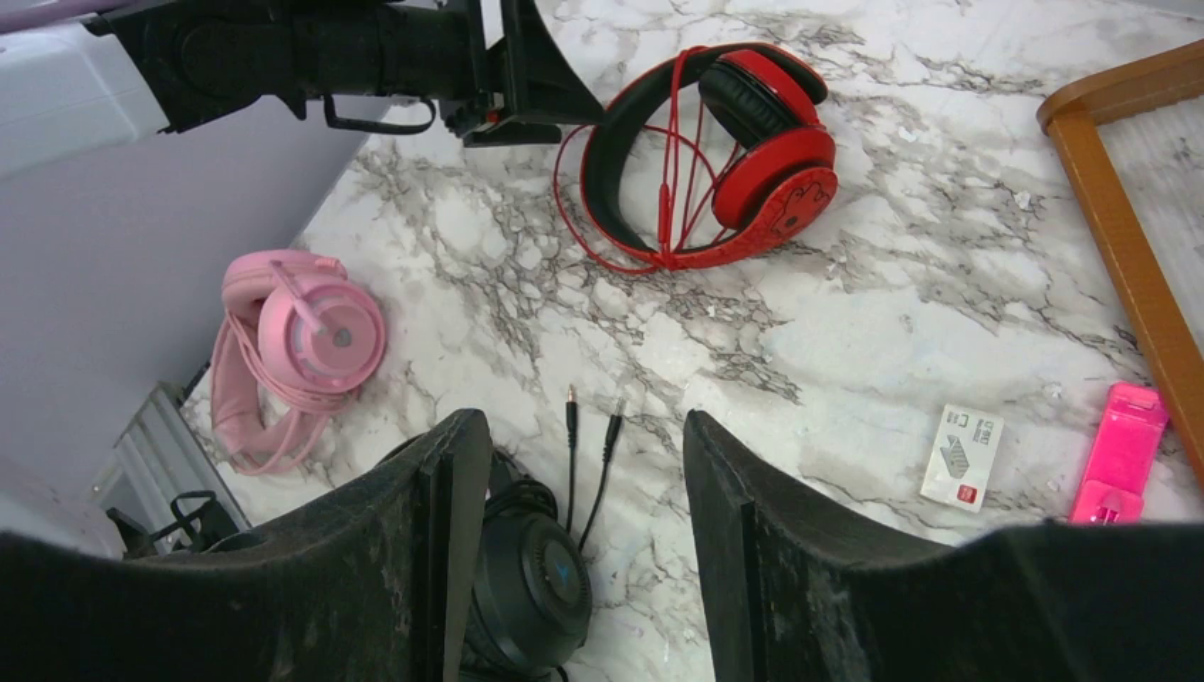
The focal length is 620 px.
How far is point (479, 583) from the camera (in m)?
0.346
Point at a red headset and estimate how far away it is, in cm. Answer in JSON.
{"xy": [763, 91], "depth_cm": 38.8}
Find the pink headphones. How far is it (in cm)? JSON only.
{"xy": [298, 344], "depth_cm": 49.8}
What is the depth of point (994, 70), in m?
0.412
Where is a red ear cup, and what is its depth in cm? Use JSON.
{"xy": [800, 148], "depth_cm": 37.1}
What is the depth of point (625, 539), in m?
0.424
